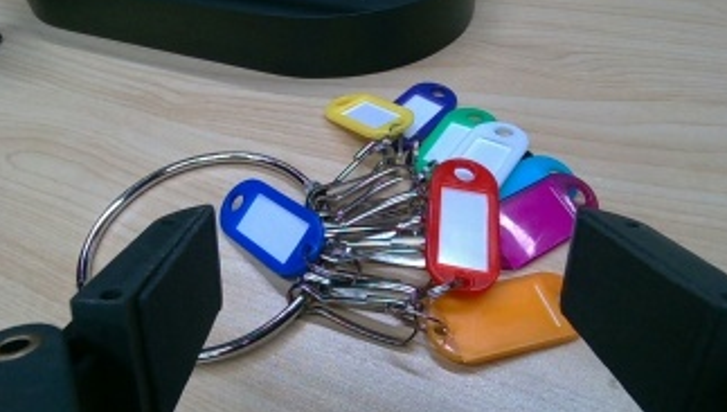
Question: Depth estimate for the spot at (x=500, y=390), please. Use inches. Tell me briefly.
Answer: The depth of the spot at (x=500, y=390) is 4.9 inches.

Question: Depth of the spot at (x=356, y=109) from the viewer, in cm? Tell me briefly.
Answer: Along the camera's viewing axis, the spot at (x=356, y=109) is 20.0 centimetres out.

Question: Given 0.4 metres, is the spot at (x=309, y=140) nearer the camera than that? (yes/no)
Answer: yes

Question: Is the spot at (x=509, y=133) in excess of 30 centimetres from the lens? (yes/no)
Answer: no

